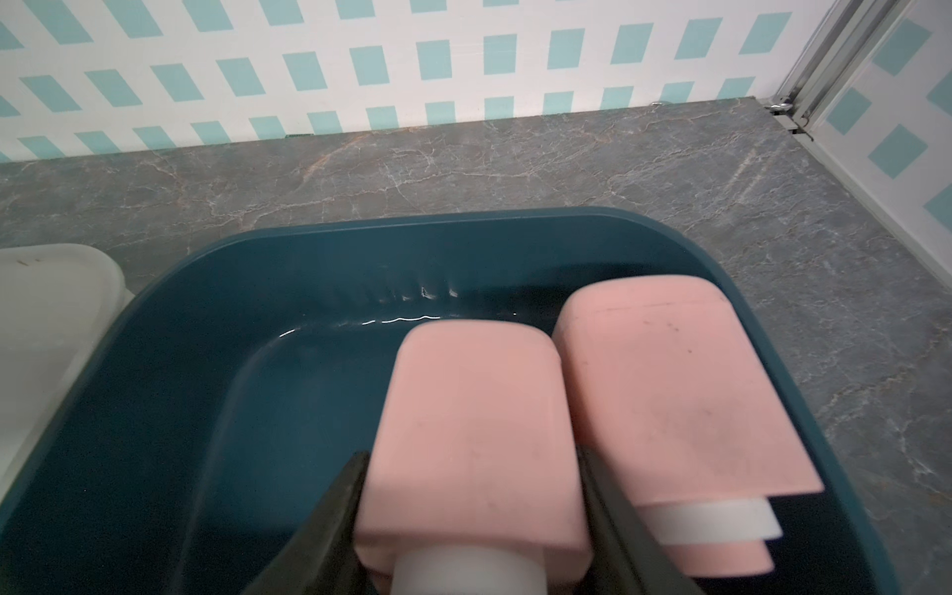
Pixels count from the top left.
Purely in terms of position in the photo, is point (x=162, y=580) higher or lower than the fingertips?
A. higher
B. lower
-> B. lower
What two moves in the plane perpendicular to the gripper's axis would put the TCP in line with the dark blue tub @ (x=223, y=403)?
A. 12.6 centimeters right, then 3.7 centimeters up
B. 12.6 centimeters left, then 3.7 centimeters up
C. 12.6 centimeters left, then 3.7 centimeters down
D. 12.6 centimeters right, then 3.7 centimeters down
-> C. 12.6 centimeters left, then 3.7 centimeters down
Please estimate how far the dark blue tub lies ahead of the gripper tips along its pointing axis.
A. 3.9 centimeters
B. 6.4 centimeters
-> B. 6.4 centimeters
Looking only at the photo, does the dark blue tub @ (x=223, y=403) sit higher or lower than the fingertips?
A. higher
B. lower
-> A. higher
